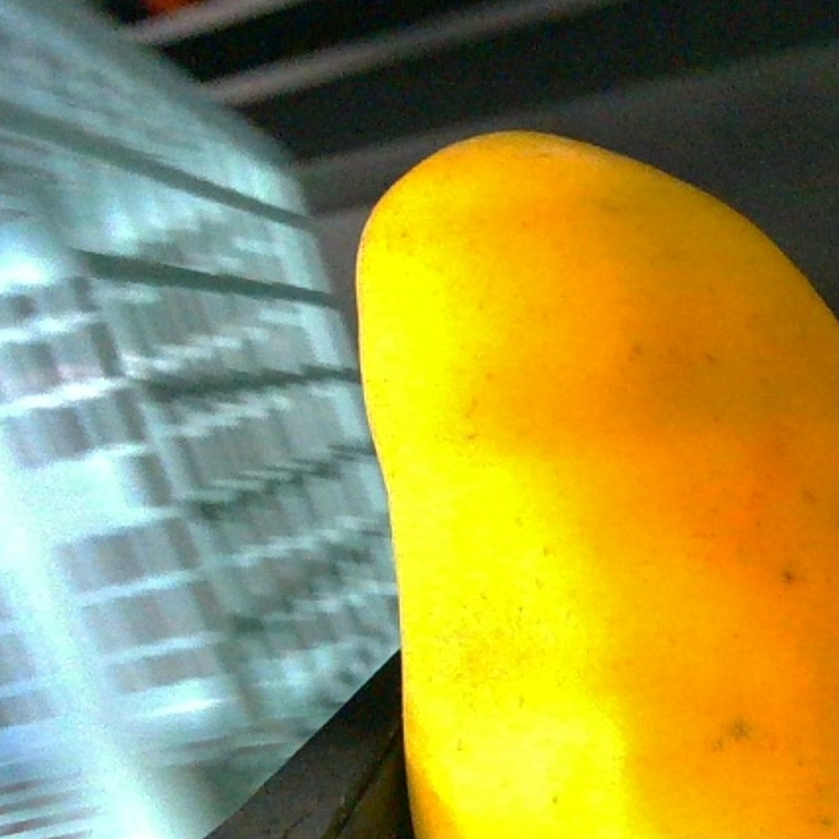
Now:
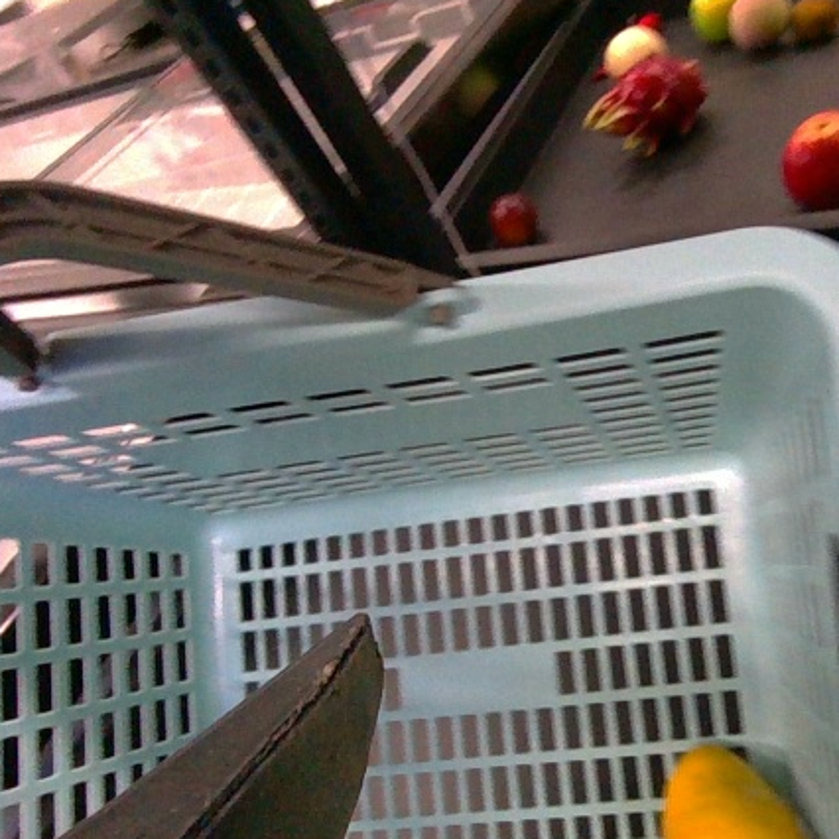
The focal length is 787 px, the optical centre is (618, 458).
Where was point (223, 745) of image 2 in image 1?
on the gripper
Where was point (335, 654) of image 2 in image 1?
on the gripper
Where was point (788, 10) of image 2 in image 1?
out of view
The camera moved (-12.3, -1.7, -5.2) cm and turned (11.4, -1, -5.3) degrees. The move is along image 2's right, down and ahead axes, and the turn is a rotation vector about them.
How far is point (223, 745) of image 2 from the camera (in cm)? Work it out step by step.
Same point in image 1: it moves with the camera, so can't triangulate
Depth ≈ 7.3 cm
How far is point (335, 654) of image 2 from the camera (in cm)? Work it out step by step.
Same point in image 1: it moves with the camera, so can't triangulate
Depth ≈ 8.8 cm
